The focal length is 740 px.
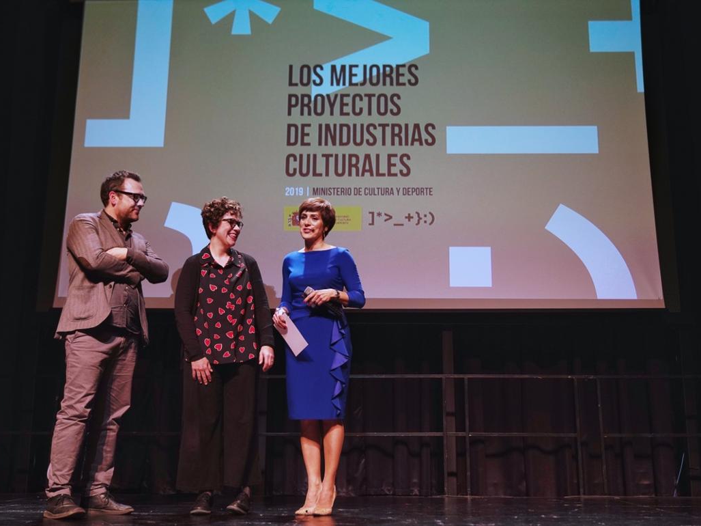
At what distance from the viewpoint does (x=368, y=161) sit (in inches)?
150

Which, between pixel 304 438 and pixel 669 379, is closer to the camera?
pixel 304 438

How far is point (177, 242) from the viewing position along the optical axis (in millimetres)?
3741

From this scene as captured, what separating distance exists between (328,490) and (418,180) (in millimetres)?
1814

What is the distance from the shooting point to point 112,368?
2564 mm

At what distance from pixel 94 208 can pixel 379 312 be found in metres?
1.55

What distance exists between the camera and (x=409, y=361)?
13.3 feet

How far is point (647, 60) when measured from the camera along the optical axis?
13.3 feet

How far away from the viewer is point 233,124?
3.88 meters

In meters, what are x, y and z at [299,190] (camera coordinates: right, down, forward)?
(-0.26, -0.37, 3.77)

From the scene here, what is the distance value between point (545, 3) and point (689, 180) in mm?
1243

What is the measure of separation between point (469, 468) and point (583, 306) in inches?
41.1

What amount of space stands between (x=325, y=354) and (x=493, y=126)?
73.3 inches

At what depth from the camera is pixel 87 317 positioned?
2.45 metres

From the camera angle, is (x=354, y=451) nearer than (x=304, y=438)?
No

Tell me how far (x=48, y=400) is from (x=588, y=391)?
2.95 m

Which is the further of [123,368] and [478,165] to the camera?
[478,165]

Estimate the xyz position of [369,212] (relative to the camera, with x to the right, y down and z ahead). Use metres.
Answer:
(0.10, -0.25, 3.74)

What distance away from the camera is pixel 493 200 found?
3751 millimetres

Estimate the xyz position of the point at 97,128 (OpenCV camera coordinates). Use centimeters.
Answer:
(-133, -70, 391)

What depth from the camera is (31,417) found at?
13.1 feet
